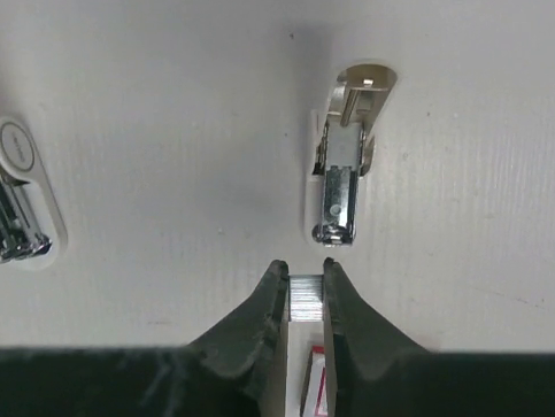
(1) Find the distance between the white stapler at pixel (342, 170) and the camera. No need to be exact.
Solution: 186 millimetres
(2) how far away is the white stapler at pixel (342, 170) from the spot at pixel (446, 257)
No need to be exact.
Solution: 74 millimetres
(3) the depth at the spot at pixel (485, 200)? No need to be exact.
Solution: 208 millimetres
